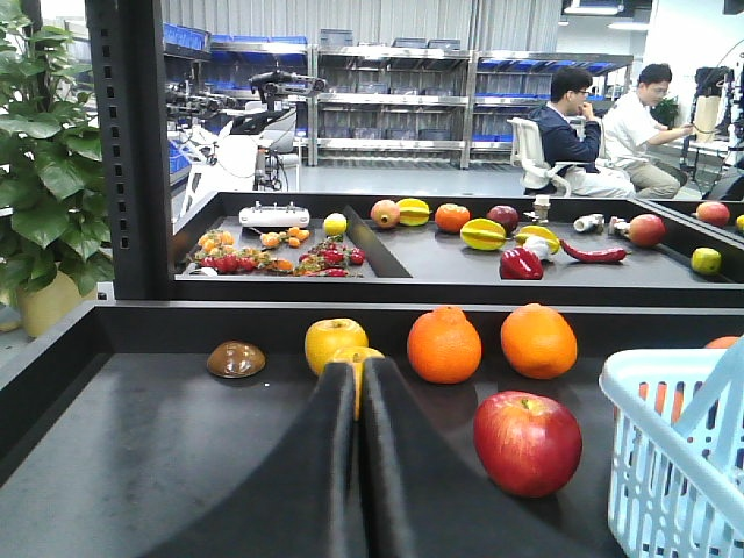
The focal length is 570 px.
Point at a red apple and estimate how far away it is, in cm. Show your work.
Location: (526, 442)
Edge pixels: (474, 444), (581, 444)
Size in the image = 581 - 474 = 107 px
True size ≈ 9.6 cm
Distance = focal length × true size / size in the image = 570 × 9.6 / 107 = 51.1 cm
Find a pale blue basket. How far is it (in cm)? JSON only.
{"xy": [669, 459], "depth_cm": 38.2}
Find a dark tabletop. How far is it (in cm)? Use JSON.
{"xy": [141, 455], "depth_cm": 58.0}
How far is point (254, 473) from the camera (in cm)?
7.5
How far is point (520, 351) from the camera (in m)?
0.741
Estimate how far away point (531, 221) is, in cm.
155.5
